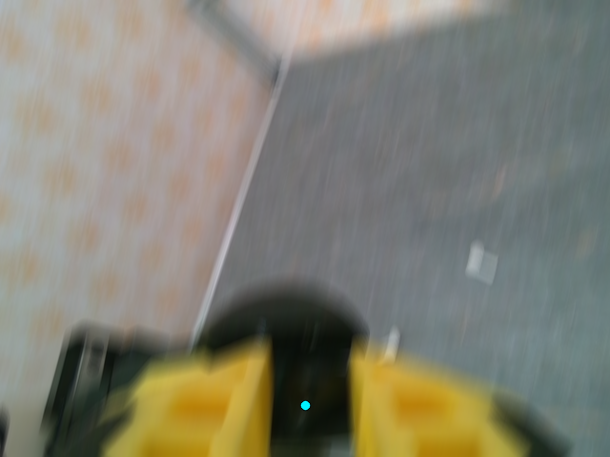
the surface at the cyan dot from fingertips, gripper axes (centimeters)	0.1 left, then 1.2 down, then 0.2 back
